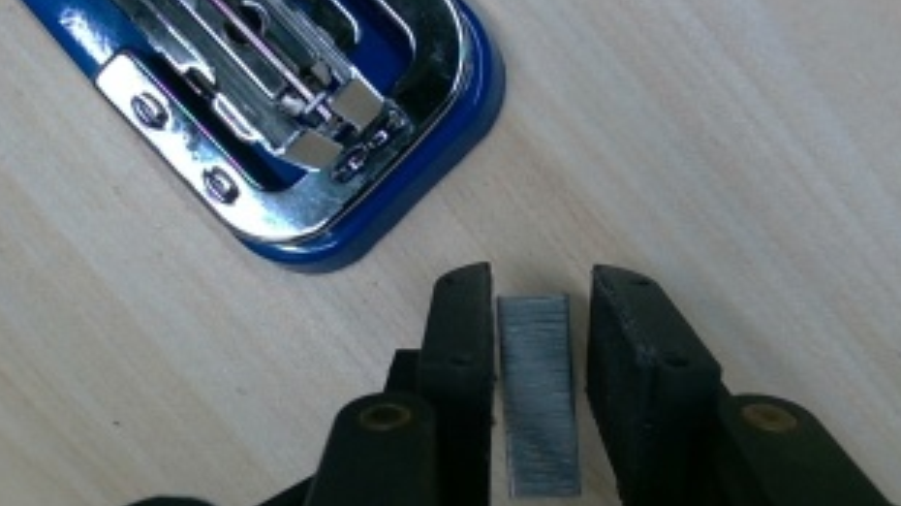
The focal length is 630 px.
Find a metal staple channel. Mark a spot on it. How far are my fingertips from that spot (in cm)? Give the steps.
Where the fingertips would meet: pixel (537, 315), depth ≈ 11.2 cm
Metal staple channel: pixel (533, 315), depth ≈ 9.3 cm
Ahead = object depth - fingertip depth = 9.3 - 11.2 = -1.9 cm
Right of the fingertips ≈ -0.2 cm
Down from the fingertips ≈ -0.1 cm
Straight-line distance = sqrt(ahead^2 + right^2 + down^2) = sqrt((-1.9)^2 + (-0.2)^2 + (-0.1)^2) = 1.9 cm
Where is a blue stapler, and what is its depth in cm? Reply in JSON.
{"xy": [280, 47], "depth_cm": 10.0}
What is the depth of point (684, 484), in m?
0.075
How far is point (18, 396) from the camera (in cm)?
12.6
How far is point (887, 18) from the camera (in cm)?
11.3
